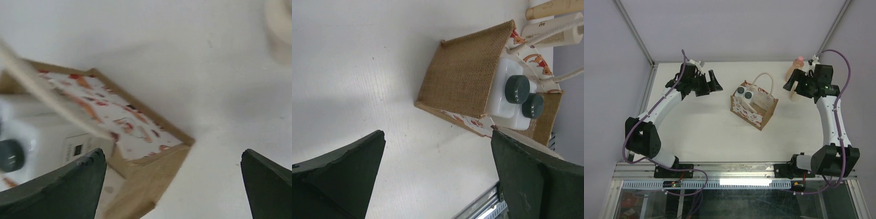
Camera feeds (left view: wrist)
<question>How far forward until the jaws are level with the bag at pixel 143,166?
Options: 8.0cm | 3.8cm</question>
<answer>3.8cm</answer>
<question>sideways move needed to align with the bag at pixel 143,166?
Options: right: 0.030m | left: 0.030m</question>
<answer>left: 0.030m</answer>
